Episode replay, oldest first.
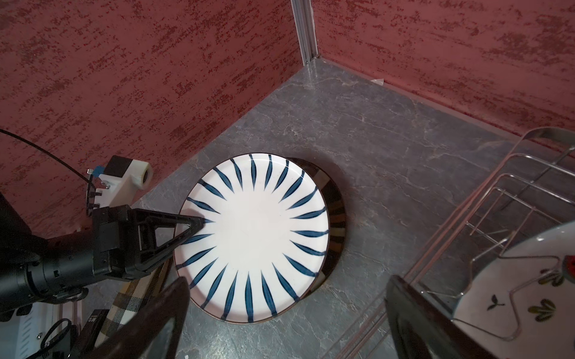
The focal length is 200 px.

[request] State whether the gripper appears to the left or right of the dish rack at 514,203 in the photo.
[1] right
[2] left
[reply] 2
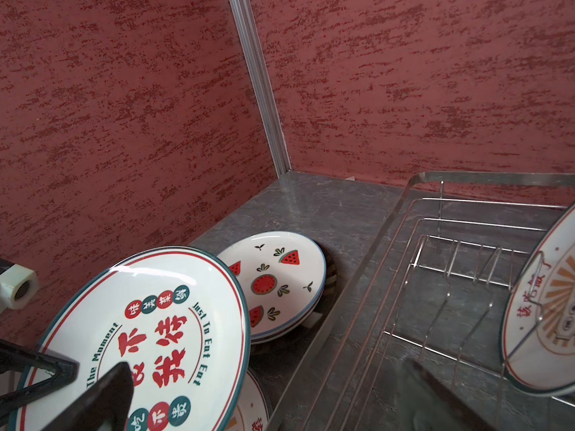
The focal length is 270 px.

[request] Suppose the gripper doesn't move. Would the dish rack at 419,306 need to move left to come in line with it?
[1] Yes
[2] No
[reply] 1
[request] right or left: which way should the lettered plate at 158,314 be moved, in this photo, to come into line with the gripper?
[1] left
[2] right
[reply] 2
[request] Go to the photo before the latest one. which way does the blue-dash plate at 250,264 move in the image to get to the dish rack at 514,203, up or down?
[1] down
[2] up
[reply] 2
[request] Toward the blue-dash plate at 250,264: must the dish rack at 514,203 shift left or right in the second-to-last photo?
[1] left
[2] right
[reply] 1
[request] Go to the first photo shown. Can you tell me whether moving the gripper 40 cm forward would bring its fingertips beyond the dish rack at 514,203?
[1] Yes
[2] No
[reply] 1
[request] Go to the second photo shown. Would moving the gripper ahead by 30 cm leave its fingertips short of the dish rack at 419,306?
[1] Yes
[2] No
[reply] 2
